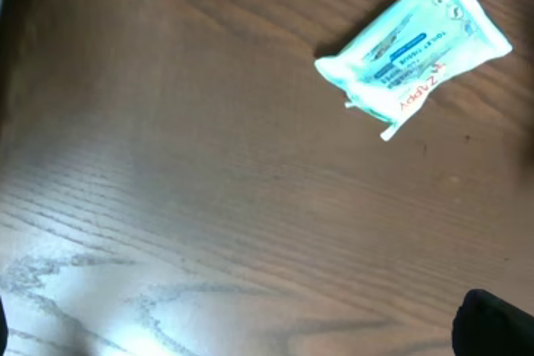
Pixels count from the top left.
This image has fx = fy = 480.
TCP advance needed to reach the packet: 27.1cm
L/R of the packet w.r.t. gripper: Right
